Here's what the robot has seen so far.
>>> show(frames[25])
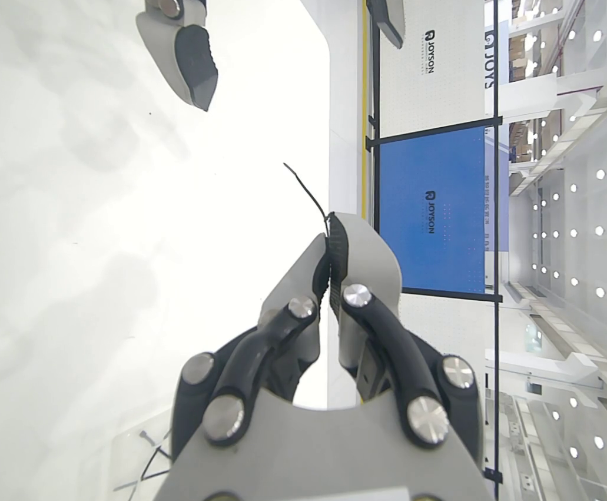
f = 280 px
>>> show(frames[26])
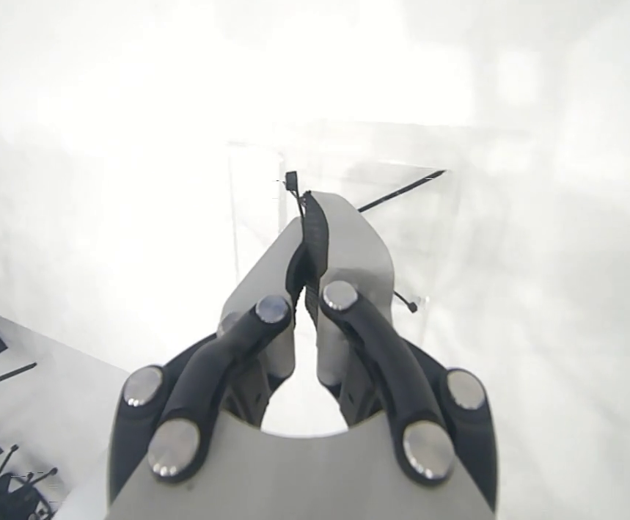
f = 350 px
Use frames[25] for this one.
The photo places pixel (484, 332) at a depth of 1.93 metres.
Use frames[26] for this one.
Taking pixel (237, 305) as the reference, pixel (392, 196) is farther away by 0.08 metres.
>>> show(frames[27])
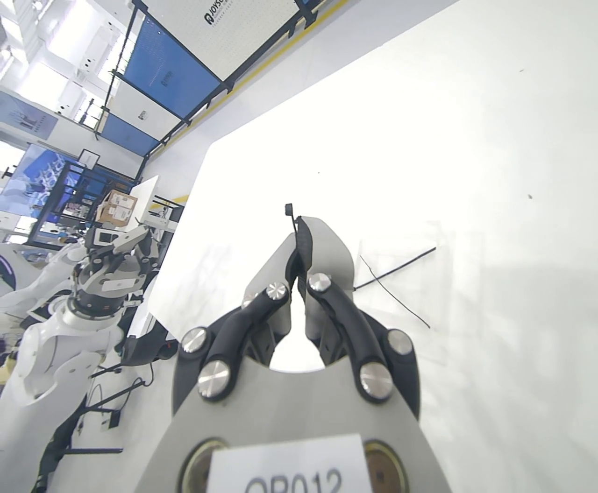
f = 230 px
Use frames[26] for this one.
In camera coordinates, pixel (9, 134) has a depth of 0.25 metres.
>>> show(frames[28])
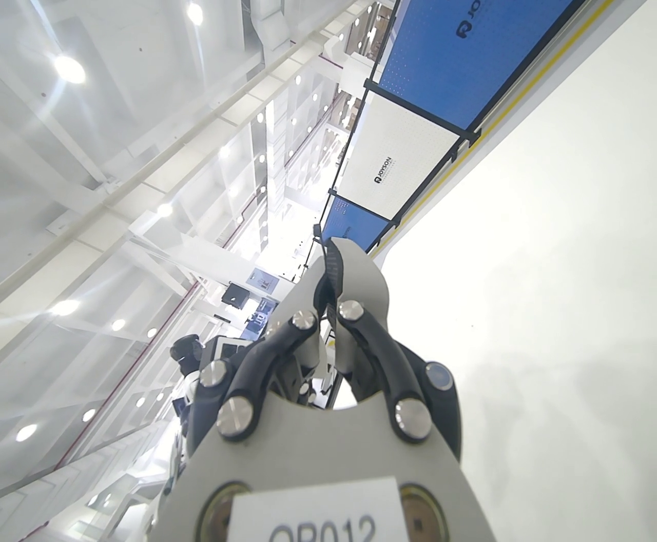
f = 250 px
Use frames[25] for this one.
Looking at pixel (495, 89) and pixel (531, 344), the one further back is pixel (531, 344).
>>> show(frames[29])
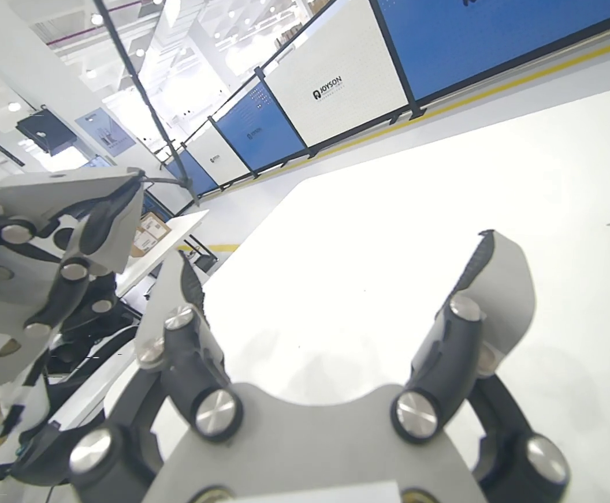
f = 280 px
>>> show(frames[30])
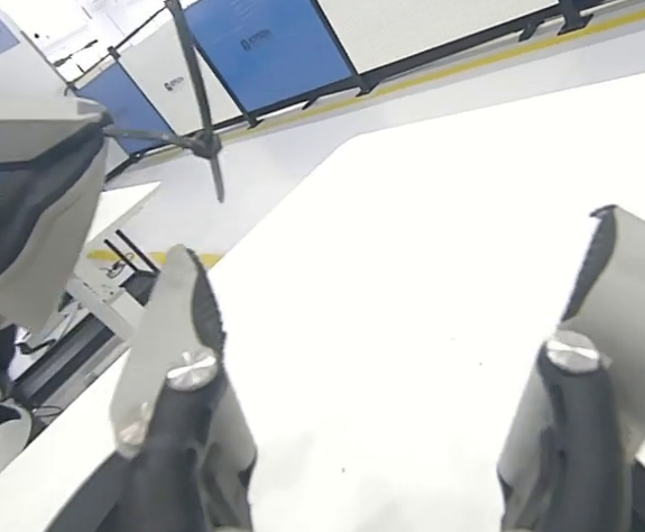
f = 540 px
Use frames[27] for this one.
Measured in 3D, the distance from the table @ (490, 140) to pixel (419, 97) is 0.11 metres.
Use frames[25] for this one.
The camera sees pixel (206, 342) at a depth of 0.35 metres.
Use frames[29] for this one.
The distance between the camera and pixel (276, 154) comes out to 3.60 metres.
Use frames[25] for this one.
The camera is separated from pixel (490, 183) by 1.92 metres.
